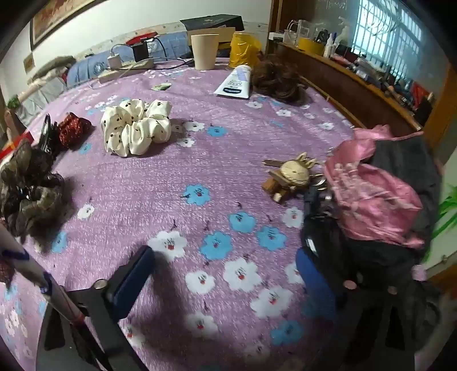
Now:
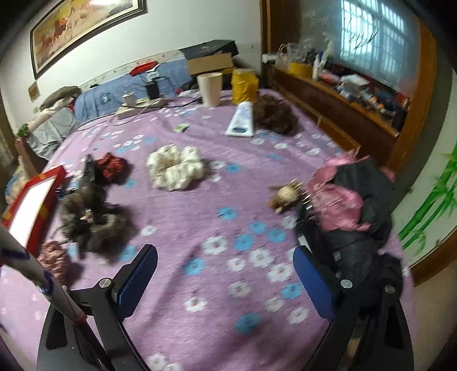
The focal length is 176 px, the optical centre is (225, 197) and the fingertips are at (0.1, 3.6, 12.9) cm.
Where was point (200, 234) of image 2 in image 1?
[149, 224]
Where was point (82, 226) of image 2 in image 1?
[14, 202]
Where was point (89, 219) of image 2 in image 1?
[22, 194]
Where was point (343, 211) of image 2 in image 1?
[387, 212]
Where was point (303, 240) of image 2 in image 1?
[314, 247]
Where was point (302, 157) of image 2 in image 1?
[312, 129]
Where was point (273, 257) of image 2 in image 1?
[263, 275]
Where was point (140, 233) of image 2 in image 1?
[76, 215]
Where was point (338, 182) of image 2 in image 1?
[378, 164]
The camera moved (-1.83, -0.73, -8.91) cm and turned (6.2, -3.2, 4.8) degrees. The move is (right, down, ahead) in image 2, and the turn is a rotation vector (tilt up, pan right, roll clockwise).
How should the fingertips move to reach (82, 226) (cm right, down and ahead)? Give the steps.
In image 1: (14, 202)
Lens distortion: too large to triangulate
Estimated depth ≈ 17.1 cm
Right of the camera ≈ -18.7 cm
Down from the camera ≈ 3.9 cm
From the fingertips = (right, down, depth) - fingertips = (-18.7, 3.9, 17.1) - (0.1, 3.6, 12.9) = (-18.8, 0.3, 4.2) cm
Between the fingers? no
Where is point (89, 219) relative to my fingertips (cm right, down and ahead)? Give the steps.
In image 1: (22, 194)
Lens distortion: too large to triangulate
Estimated depth ≈ 18.5 cm
Right of the camera ≈ -18.6 cm
Down from the camera ≈ 3.1 cm
From the fingertips = (right, down, depth) - fingertips = (-18.6, 3.1, 18.5) - (0.1, 3.6, 12.9) = (-18.7, -0.5, 5.6) cm
Between the fingers? no
